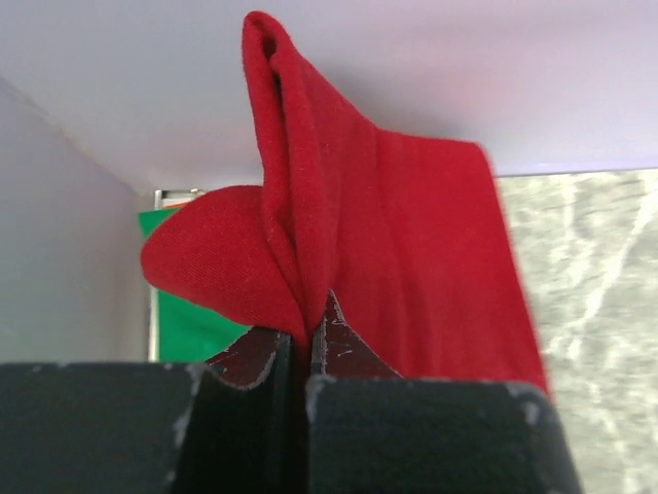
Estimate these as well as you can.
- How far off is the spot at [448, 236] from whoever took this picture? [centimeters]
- 26.5 cm
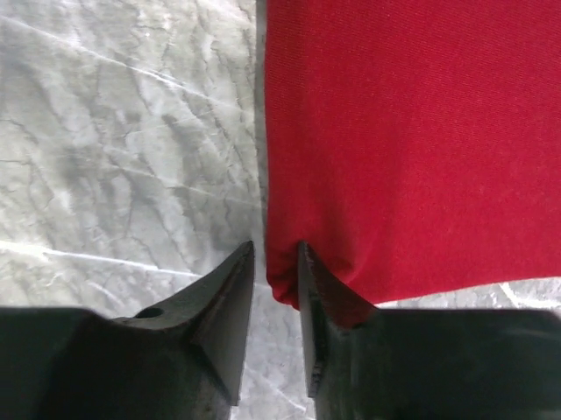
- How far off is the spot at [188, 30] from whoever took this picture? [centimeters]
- 11.2 cm
